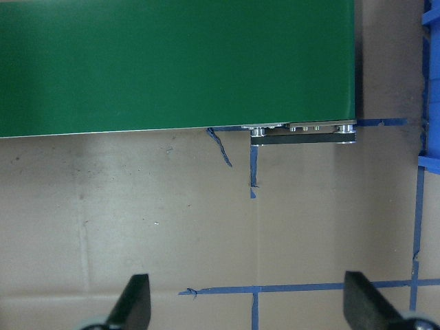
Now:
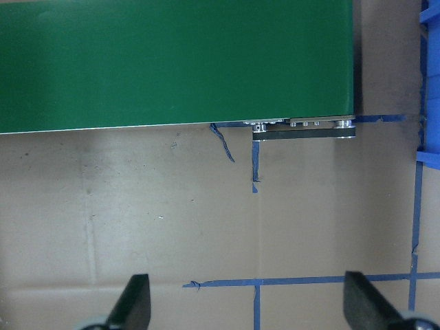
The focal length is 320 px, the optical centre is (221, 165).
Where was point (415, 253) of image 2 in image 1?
[416, 259]
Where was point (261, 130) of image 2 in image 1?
[260, 134]
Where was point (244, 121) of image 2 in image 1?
[242, 125]
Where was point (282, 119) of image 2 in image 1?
[281, 124]
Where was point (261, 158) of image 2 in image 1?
[259, 163]
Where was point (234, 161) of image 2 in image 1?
[231, 166]
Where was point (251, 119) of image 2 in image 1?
[250, 124]
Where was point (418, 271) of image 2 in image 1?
[419, 277]
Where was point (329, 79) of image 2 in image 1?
[330, 82]
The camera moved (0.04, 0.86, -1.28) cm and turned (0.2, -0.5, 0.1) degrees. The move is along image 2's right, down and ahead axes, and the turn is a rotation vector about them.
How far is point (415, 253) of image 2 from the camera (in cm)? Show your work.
In image 1: (416, 259)
Lens distortion: small
Corrected for the turn = (416, 259) rotated by (-0.2, 0.5, -0.1) degrees = (420, 260)
Shift in y = 260 − 253 = 7 px, too small to triangulate
Depth ≈ 47.9 cm
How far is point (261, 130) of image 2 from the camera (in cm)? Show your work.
In image 1: (260, 134)
Lens distortion: small
Corrected for the turn = (260, 134) rotated by (-0.2, 0.5, -0.1) degrees = (263, 135)
Shift in y = 135 − 130 = 5 px, too small to triangulate
Depth ≈ 40.3 cm
